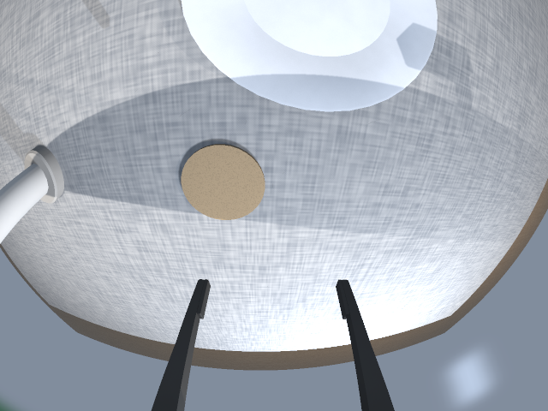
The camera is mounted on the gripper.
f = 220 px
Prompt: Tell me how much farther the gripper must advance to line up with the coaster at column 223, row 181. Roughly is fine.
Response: 11 cm

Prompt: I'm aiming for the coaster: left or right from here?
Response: left

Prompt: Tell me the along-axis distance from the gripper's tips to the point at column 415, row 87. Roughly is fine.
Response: 13 cm

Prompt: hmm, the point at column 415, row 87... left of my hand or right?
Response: right

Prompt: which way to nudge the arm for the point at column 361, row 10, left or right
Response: right

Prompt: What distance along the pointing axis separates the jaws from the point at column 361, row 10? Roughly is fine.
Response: 12 cm

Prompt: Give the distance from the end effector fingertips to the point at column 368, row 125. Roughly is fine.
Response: 18 cm

